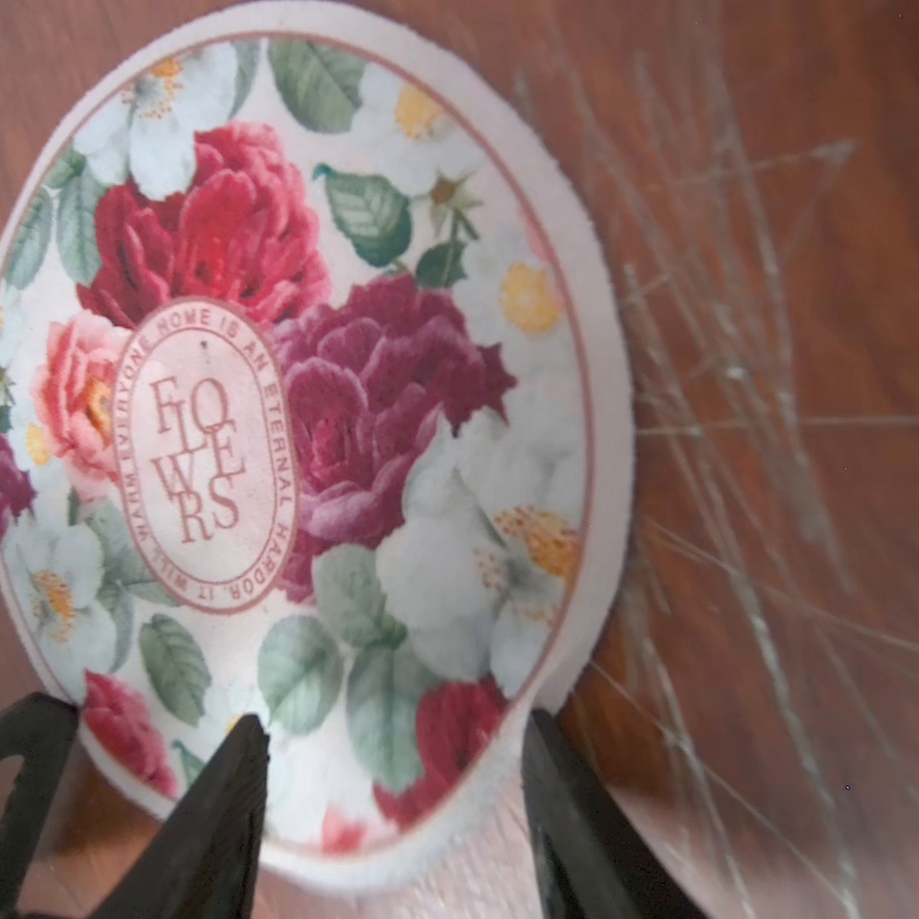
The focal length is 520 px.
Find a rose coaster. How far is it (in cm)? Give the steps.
Pixel: (301, 390)
Endpoints: (137, 802), (464, 64)
Apparent size = √((464 − 137)² + (802 − 64)²) = 807 px
Actual size ≈ 18.1 cm
Depth = focal length × actual size / apparent size = 520 × 18.1 / 807 = 11.7 cm
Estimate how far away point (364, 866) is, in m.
0.11
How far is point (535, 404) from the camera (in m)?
0.09
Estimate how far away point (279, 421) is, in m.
0.11
